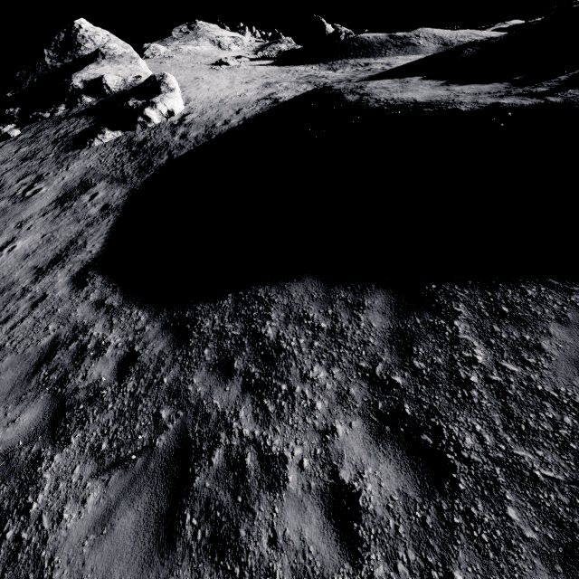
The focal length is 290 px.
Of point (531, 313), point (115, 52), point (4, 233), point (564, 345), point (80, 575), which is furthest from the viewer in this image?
point (115, 52)

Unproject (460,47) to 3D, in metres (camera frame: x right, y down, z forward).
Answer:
(7.73, -10.97, 13.12)

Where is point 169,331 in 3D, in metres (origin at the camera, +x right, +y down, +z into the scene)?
(-2.23, 0.78, 5.38)

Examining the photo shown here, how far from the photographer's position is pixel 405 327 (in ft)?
13.8

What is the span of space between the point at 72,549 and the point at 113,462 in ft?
2.80

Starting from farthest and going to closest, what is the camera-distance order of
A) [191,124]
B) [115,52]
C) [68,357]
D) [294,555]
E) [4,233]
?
[115,52] > [191,124] > [4,233] > [68,357] > [294,555]

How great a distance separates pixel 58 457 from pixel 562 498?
19.2ft

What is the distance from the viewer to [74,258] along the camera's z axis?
8641 mm

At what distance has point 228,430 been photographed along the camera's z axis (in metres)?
3.71

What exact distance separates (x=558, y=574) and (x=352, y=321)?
3.04 meters

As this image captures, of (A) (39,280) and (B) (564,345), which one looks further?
(A) (39,280)

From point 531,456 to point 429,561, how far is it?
1.42m

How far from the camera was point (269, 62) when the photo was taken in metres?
38.2

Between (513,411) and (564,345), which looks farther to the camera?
(564,345)

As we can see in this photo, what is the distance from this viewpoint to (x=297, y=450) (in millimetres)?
3391

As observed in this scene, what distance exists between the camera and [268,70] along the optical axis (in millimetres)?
33812

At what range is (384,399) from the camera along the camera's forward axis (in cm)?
358

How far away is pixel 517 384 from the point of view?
11.0 ft

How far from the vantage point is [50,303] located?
6.99m

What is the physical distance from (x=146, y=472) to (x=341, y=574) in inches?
96.7

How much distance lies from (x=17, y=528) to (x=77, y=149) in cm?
2179

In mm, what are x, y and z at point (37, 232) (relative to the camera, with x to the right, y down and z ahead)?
(-9403, -2110, 10805)

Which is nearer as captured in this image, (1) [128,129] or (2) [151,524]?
(2) [151,524]
